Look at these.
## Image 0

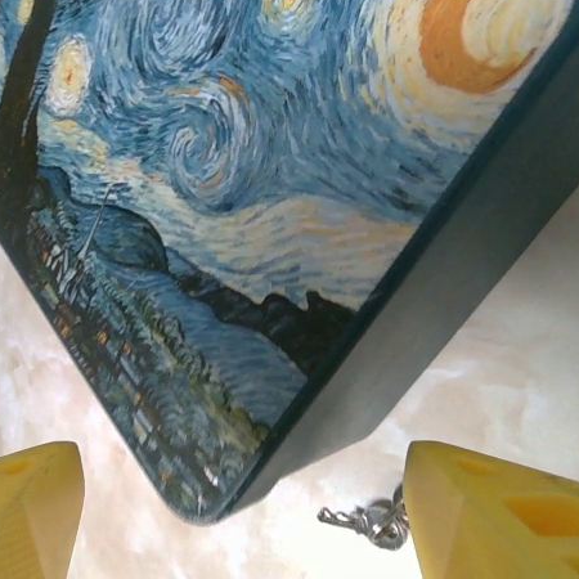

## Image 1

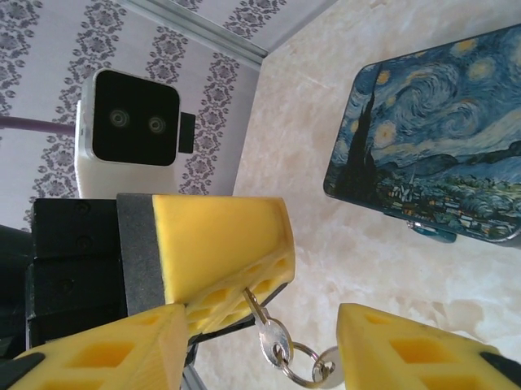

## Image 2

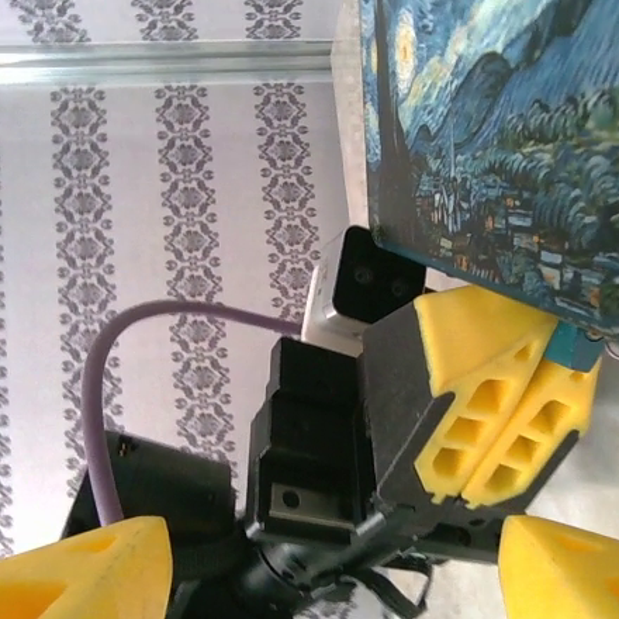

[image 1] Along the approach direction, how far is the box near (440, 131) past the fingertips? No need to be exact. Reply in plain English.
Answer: Roughly 14 centimeters ahead of the tips.
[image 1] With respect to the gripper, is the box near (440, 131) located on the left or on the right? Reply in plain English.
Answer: Right, that's it.
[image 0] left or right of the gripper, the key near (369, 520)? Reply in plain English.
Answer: The answer is right.
